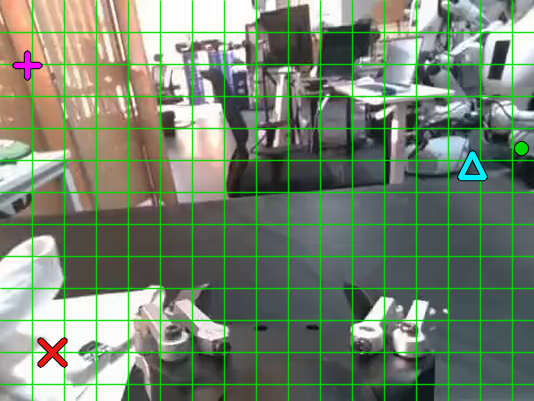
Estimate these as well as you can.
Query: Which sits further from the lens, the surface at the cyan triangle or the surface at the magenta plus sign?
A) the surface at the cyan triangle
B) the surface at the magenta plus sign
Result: A
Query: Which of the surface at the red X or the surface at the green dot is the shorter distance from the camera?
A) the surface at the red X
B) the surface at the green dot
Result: A
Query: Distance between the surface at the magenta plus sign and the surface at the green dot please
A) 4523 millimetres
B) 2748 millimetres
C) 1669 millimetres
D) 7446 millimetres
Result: B
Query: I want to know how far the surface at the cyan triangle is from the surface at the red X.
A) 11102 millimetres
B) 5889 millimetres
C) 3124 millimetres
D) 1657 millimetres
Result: C
